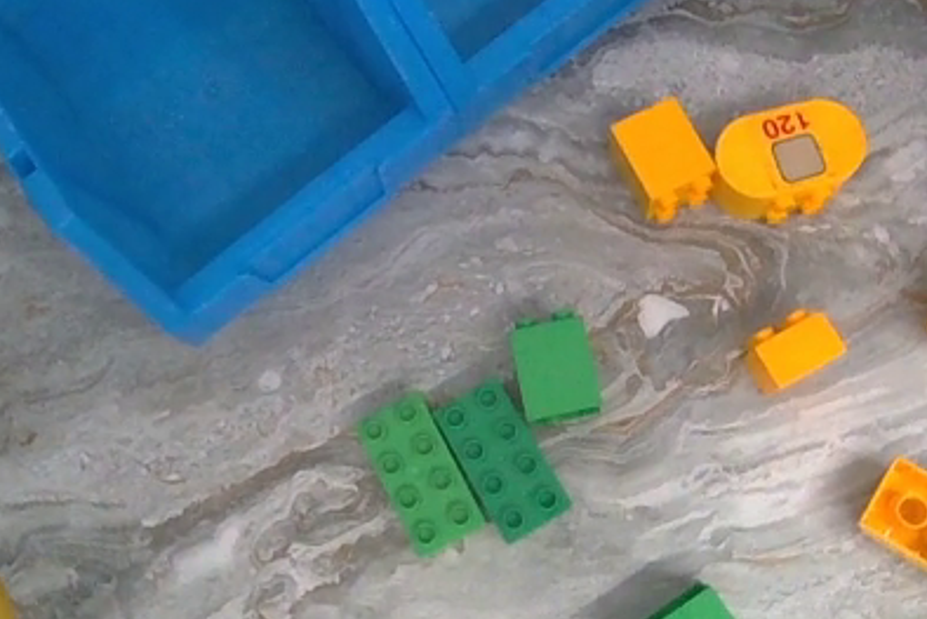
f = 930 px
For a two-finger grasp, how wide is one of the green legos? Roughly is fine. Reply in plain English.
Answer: Best guess: 0.03 meters.
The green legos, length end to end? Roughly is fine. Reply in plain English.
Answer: Estimated 0.06 meters.
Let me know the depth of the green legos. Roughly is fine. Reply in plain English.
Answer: The green legos sits about 0.39 meters away.
